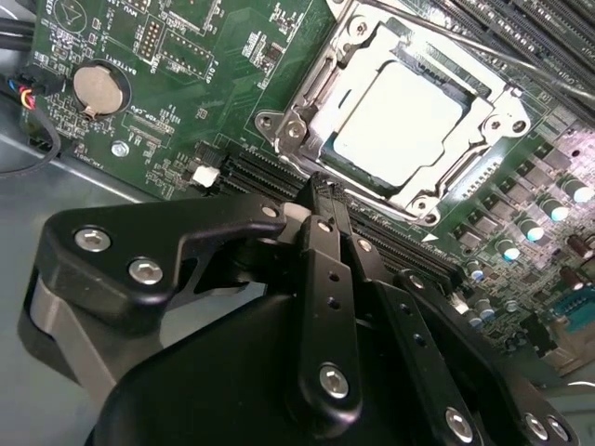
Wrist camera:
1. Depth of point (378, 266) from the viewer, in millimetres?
117 millimetres
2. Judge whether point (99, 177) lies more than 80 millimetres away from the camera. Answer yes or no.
yes
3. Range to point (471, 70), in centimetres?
14.5 centimetres
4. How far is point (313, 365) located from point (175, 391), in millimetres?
23 millimetres
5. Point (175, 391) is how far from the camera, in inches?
2.2 inches
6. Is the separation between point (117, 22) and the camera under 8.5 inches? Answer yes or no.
yes
